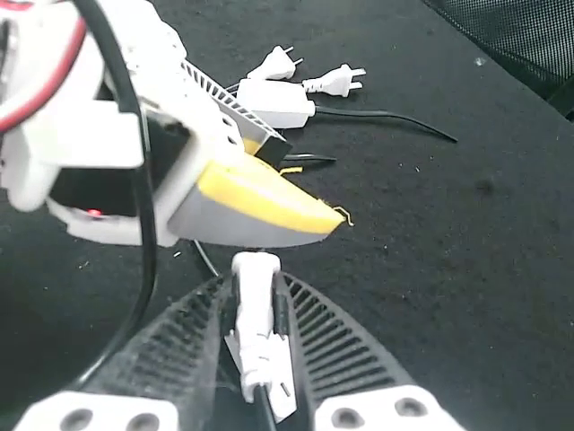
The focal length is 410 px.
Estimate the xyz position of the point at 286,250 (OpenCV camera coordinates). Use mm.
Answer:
(3, 23, 237)

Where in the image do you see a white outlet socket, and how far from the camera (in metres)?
(273, 101), 0.280 metres

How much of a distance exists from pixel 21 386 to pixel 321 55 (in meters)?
0.29

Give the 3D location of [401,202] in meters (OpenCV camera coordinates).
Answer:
(0.080, -0.005, 0.275)

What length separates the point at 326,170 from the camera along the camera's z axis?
274 mm

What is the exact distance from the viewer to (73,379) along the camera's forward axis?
0.18 metres

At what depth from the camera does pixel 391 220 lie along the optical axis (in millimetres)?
265

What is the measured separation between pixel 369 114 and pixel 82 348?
241mm

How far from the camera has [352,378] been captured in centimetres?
8.3

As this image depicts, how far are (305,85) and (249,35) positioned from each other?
0.07 m

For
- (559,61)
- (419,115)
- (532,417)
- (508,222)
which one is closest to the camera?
(532,417)

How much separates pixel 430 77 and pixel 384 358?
1.052ft

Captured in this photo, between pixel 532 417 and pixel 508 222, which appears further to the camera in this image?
pixel 508 222

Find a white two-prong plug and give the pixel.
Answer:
[255,327]

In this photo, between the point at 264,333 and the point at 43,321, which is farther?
the point at 43,321

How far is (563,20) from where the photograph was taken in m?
0.55

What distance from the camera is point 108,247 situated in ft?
0.70

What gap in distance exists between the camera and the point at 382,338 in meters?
0.22

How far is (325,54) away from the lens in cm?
33.4
